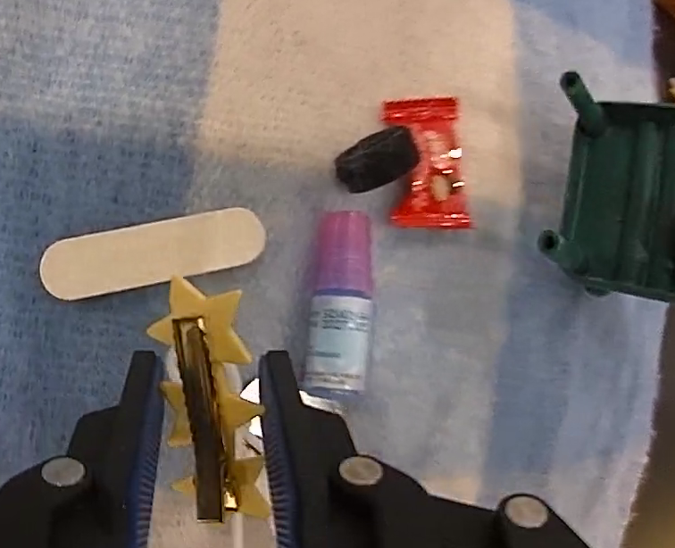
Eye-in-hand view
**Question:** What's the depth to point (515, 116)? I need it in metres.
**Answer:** Maybe 0.212 m.

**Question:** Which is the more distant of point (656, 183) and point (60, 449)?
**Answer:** point (656, 183)

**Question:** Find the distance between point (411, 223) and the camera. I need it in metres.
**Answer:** The depth is 0.178 m.

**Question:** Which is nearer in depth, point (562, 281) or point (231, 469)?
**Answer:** Looks like point (231, 469).

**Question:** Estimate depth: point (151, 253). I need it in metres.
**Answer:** Roughly 0.138 m.

